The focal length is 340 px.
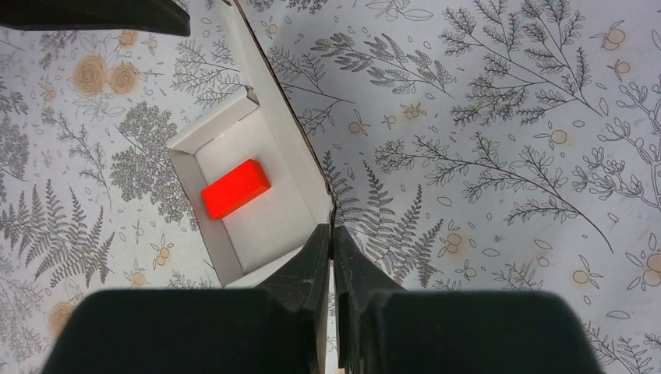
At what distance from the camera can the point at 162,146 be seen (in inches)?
11.65

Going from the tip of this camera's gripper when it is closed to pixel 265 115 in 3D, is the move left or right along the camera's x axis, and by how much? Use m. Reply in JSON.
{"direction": "left", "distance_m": 0.052}

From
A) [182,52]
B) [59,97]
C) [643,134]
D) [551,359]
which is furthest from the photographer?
[59,97]

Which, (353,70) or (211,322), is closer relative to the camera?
(211,322)

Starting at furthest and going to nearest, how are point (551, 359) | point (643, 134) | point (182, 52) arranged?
point (182, 52) → point (643, 134) → point (551, 359)

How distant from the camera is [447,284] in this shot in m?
0.23

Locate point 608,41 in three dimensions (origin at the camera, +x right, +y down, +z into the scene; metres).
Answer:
(0.173, -0.094, 0.210)

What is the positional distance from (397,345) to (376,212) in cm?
21.7

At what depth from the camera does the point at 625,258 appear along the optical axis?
0.673 feet

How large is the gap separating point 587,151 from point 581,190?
25 millimetres

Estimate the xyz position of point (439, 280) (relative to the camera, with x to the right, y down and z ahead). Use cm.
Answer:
(7.3, 6.2, 23.3)

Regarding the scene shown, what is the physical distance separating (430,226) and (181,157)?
200 mm

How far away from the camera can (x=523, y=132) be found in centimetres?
22.2

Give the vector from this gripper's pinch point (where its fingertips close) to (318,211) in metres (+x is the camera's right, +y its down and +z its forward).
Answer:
(-0.010, -0.003, 0.094)

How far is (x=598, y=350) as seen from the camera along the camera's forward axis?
0.681ft

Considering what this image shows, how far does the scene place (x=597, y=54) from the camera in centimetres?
21.2

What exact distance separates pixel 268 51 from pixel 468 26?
5.95 inches

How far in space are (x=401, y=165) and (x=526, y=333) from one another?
216 millimetres

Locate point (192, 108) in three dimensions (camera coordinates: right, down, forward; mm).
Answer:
(-121, -71, 289)

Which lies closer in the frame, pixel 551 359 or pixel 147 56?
pixel 551 359

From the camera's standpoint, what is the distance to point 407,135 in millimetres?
241

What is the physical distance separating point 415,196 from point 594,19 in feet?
0.52

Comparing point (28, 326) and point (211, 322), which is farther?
point (28, 326)

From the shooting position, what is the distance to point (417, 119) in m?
0.24

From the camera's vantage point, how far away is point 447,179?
0.23 metres

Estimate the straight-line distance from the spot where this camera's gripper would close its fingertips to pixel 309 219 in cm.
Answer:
10.3

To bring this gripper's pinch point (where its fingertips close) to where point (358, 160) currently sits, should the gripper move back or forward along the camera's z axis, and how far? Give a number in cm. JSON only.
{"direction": "forward", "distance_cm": 10.1}
